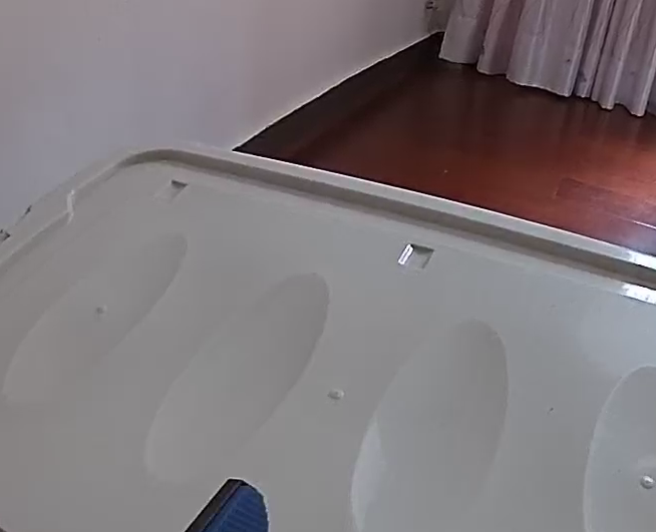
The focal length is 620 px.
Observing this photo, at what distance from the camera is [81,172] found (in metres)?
0.539

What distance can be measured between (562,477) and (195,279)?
0.268m

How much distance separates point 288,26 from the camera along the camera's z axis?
4.026 feet

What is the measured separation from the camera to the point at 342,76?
1539mm

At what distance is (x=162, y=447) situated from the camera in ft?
0.997

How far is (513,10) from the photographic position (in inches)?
70.00

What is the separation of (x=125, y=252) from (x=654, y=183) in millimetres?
1317

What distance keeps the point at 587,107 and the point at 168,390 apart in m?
1.772

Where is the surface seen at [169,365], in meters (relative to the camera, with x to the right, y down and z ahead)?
(-0.096, 0.055, 0.354)

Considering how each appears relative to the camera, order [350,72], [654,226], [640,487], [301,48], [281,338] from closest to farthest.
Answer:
1. [640,487]
2. [281,338]
3. [654,226]
4. [301,48]
5. [350,72]

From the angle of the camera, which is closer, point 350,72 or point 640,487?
point 640,487

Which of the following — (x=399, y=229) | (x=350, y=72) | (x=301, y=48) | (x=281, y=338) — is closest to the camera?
(x=281, y=338)

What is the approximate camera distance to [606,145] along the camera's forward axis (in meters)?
1.526

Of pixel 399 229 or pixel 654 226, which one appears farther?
pixel 654 226

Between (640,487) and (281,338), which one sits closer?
(640,487)

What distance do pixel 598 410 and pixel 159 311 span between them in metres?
0.278

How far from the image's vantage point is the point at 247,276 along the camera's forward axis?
42.3cm

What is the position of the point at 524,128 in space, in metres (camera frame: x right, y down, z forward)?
(0.516, -0.379, 1.591)

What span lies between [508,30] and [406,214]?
1.589m

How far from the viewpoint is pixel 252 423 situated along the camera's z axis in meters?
0.319

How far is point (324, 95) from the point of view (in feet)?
4.811

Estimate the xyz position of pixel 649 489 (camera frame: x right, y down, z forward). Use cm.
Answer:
(15.9, 11.6, 27.0)

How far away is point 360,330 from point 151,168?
0.284 m
